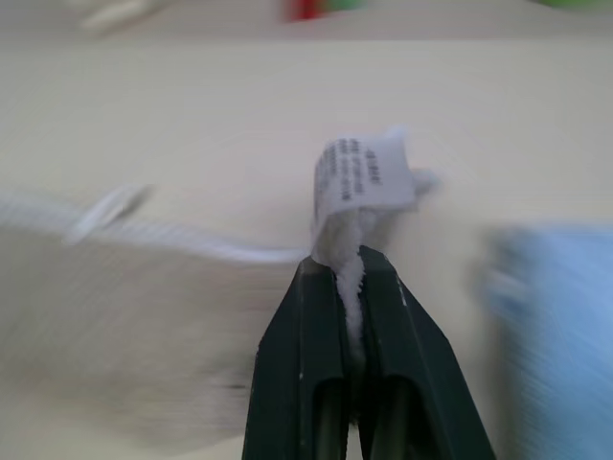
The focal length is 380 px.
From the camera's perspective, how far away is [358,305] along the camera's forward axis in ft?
0.225

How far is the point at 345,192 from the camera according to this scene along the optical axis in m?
0.084

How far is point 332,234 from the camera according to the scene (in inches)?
3.17

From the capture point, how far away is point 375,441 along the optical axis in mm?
61

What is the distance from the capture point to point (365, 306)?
6.7cm

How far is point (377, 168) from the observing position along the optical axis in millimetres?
89

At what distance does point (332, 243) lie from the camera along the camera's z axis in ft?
0.259

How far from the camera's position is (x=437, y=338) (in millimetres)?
63

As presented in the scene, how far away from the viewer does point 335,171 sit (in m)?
0.089
